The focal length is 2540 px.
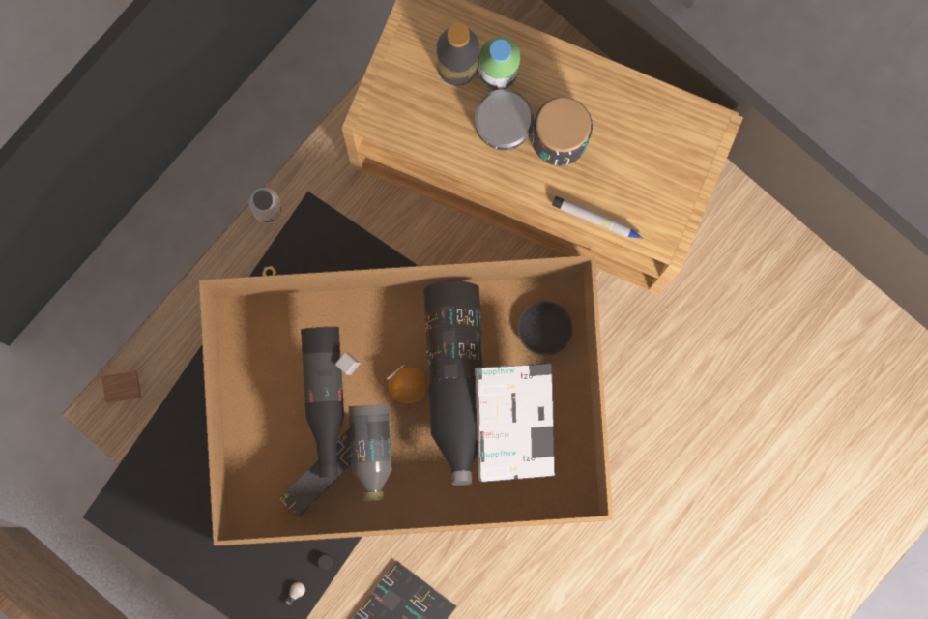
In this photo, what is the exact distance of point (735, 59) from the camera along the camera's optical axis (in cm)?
480.5

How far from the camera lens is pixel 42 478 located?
472.2cm

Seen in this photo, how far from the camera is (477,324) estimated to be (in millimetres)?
3951

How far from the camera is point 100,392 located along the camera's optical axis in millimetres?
4051

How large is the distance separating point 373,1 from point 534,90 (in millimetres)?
1175

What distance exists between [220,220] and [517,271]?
983 millimetres

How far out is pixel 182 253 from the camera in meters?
4.76

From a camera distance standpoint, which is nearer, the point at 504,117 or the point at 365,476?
the point at 504,117

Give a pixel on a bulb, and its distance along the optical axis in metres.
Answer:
(295,592), 4.003 metres

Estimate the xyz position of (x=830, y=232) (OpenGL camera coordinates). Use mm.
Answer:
(575, 120, -3989)

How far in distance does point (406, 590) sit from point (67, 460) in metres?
0.97

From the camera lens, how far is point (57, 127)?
3839 millimetres

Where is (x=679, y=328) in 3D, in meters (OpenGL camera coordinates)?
(0.344, -0.030, -4.068)

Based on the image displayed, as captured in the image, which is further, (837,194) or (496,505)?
(496,505)

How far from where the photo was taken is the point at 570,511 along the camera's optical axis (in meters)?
4.04

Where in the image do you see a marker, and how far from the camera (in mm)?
[594, 218], 3666 mm

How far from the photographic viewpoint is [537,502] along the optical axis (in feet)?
13.25

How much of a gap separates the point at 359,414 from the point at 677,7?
51.10 inches
